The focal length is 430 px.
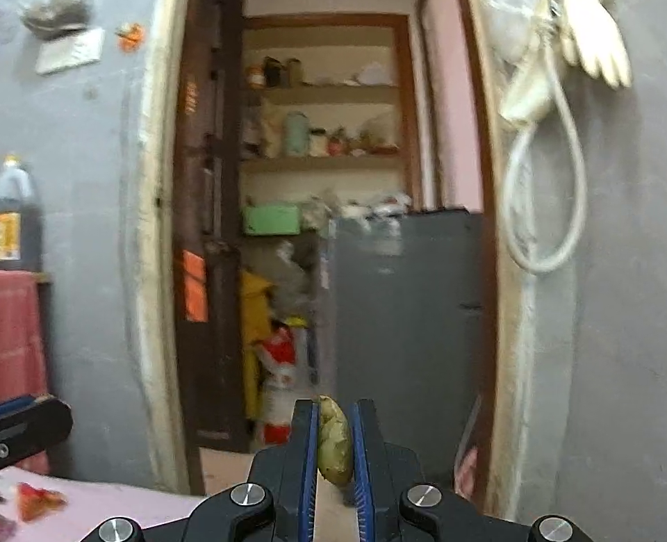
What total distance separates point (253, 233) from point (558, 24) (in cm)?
148.5

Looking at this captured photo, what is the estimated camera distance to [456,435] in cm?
115.3

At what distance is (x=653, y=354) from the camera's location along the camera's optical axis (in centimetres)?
50.9

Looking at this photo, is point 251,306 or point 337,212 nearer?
point 251,306

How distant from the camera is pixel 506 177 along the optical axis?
643 millimetres

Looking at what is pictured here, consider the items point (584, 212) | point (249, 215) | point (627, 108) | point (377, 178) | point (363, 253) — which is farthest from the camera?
point (377, 178)

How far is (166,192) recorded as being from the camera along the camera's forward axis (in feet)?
2.621

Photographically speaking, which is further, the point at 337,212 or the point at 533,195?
the point at 337,212

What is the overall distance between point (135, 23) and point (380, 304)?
3.049 feet

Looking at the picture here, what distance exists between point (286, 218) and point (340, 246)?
80.9 cm

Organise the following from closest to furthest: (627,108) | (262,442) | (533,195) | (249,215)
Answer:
(627,108) < (533,195) < (262,442) < (249,215)

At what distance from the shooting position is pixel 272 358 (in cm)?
166.0

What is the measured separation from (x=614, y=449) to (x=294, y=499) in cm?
75.3

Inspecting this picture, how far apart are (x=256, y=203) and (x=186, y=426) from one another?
1.388m

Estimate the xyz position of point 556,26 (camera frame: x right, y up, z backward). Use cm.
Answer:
(39.3, 44.1, -59.1)

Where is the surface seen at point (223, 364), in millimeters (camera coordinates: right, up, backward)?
(-416, -349, -1548)

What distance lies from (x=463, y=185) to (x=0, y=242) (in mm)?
1489

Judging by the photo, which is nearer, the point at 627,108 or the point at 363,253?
the point at 627,108

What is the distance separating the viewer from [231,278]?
1.564m

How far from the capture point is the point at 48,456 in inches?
28.79

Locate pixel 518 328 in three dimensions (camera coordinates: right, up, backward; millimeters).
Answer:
(365, -108, -781)

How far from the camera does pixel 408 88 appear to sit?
6.504 ft

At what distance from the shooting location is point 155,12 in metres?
0.755
